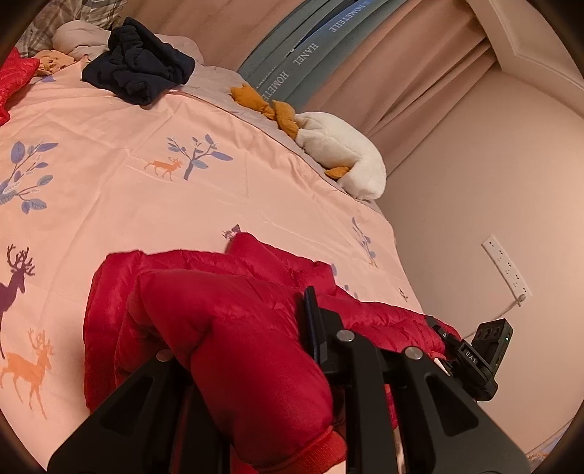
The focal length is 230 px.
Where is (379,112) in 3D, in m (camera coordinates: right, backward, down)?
(0.596, -1.242, -0.829)

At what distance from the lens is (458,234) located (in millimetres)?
1010

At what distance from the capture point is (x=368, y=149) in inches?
32.67

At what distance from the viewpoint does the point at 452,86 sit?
106.5cm

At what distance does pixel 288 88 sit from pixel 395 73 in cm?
71.7

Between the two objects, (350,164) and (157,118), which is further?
(350,164)

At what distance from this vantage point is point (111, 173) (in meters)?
0.24

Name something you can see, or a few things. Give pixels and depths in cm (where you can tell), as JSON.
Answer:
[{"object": "dark navy garment", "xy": [139, 62]}, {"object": "ribbed cuff", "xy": [314, 452]}, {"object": "pink duvet", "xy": [146, 128], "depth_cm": 36.7}, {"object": "white plush duck", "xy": [343, 153], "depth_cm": 80.6}, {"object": "red puffer jacket", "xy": [226, 314]}]

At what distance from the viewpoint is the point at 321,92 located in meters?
1.14

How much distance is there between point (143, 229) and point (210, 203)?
14.2 centimetres

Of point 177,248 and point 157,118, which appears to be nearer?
point 177,248

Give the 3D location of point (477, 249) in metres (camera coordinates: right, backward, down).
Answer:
(1.004, -0.888, 0.069)

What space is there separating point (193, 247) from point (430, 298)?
1.22 metres

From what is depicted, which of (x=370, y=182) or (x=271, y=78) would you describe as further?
(x=271, y=78)

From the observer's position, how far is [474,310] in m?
0.79

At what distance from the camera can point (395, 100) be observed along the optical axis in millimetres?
1178

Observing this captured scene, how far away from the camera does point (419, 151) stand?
140.0 centimetres

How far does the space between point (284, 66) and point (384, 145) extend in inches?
34.74
